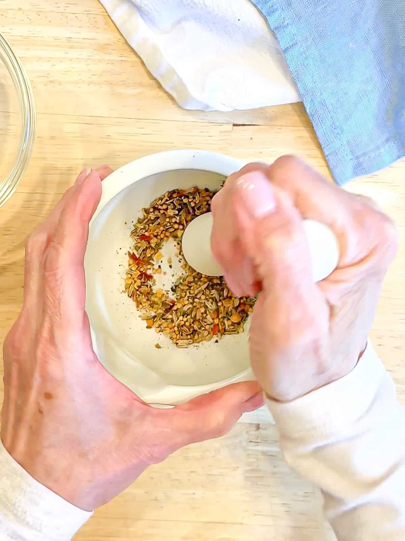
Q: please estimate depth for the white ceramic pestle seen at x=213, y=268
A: I'd estimate 41.1 cm.
